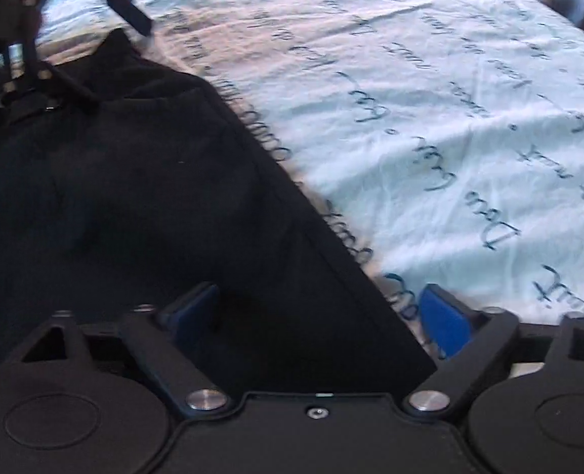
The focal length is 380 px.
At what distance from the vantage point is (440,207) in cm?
16.6

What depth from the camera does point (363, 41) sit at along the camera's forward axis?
0.796 feet

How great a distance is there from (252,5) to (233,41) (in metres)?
0.065

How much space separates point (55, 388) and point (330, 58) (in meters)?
0.239

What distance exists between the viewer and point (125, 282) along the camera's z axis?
0.140 metres

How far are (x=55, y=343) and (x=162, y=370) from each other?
0.037 metres

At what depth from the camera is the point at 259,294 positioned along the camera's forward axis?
0.436 feet

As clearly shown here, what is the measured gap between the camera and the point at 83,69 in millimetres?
222

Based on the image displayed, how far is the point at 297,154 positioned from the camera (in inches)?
7.31

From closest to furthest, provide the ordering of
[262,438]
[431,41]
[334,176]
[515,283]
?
[262,438], [515,283], [334,176], [431,41]

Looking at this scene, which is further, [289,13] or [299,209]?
[289,13]

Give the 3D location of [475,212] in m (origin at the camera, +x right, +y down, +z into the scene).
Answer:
(0.087, -0.010, 0.163)

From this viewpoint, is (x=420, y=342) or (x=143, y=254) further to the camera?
(x=143, y=254)

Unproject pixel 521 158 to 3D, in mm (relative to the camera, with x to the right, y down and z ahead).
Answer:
(128, -42, 180)

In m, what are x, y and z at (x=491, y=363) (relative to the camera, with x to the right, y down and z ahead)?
(0.040, 0.027, 0.067)

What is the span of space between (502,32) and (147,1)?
339 mm

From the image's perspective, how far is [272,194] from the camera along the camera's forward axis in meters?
0.156

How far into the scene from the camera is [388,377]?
113 millimetres

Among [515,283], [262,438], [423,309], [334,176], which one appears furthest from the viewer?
[334,176]

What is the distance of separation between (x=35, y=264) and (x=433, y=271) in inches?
7.13

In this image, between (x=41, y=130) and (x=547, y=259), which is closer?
(x=547, y=259)

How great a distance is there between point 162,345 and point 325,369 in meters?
0.058

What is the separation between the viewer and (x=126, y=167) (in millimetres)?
169
